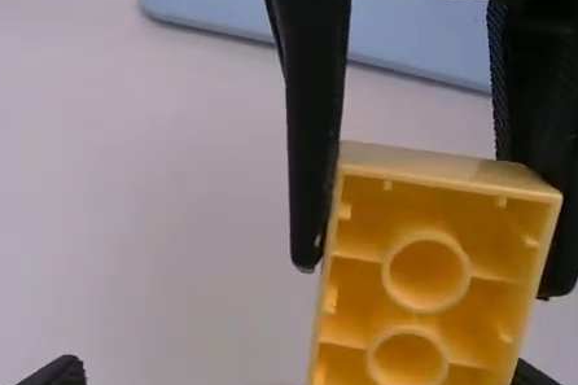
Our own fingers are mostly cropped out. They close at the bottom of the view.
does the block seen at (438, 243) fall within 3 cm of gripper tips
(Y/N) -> N
